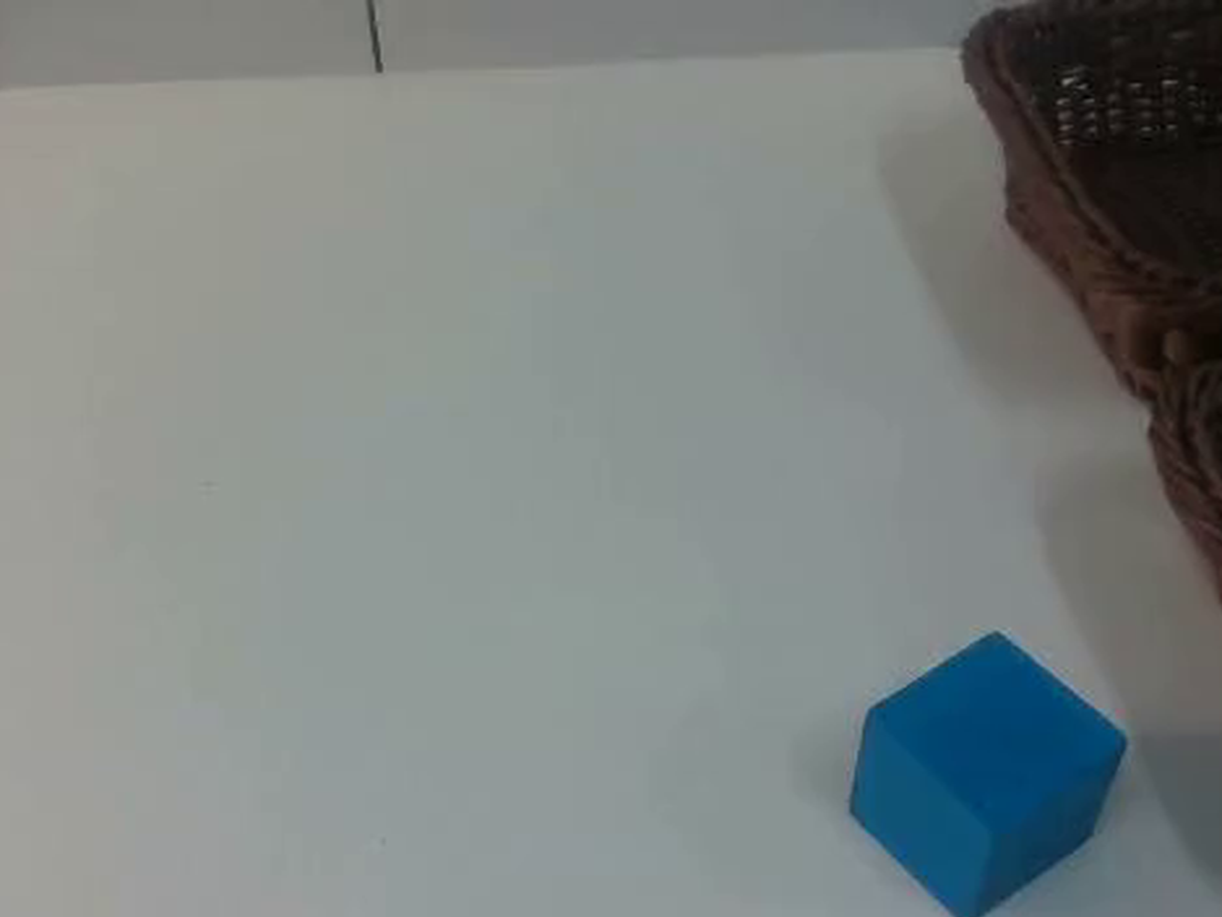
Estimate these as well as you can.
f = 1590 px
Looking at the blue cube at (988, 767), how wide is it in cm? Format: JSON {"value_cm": 6.6}
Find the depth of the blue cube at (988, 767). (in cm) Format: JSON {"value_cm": 42.0}
